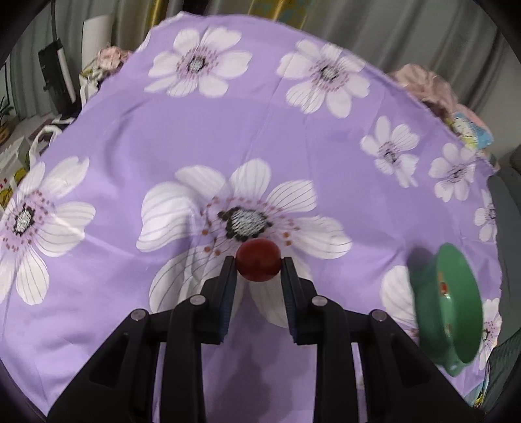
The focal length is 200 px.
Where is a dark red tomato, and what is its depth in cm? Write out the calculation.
Pixel: (258, 264)
Edge pixels: (235, 260), (281, 260)
Apparent span = 281 − 235 = 46 px
True span ≈ 2.8 cm
Distance = focal length × true span ÷ apparent span = 200 × 2.8 ÷ 46 = 12.2 cm
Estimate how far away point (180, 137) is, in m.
0.272
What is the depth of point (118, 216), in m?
0.175
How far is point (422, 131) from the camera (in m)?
0.418
